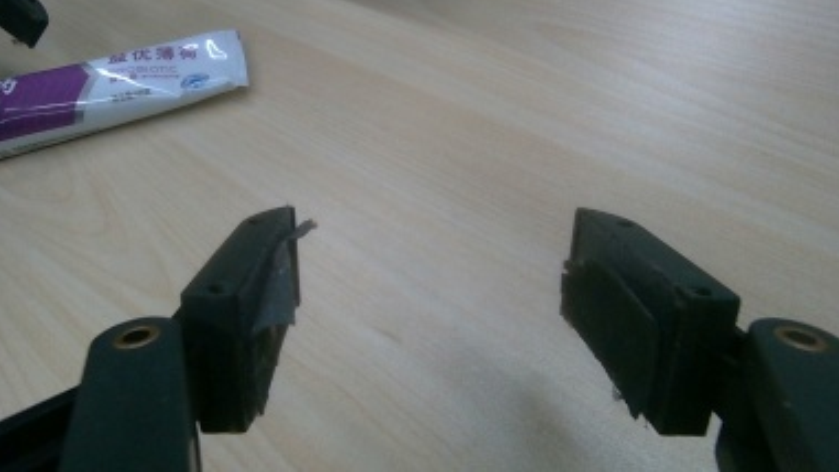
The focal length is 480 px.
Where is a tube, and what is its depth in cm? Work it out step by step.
Position in the image: (25, 113)
Edge pixels: (71, 66), (88, 132)
Apparent span = sqrt((88 - 71)**2 + (132 - 66)**2) = 68 px
True span ~ 3.0 cm
Depth = focal length * true span / apparent span = 480 * 3.0 / 68 = 21.2 cm
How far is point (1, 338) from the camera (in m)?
0.165
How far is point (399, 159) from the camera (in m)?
0.188
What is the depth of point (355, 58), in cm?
23.1
